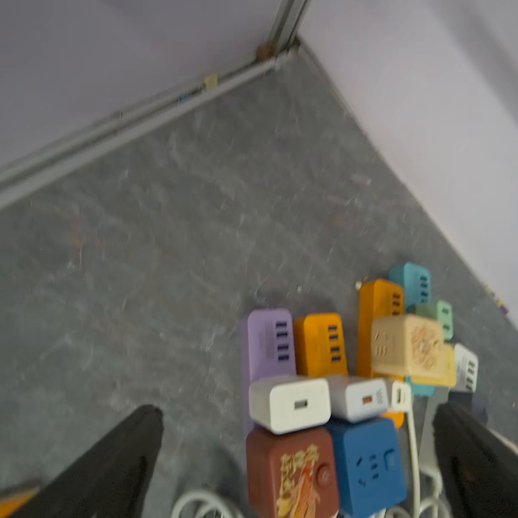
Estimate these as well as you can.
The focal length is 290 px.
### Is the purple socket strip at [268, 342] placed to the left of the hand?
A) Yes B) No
A

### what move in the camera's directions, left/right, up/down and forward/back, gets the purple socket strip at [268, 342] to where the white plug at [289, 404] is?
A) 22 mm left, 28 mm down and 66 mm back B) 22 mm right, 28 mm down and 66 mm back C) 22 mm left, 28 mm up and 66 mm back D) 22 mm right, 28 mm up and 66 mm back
B

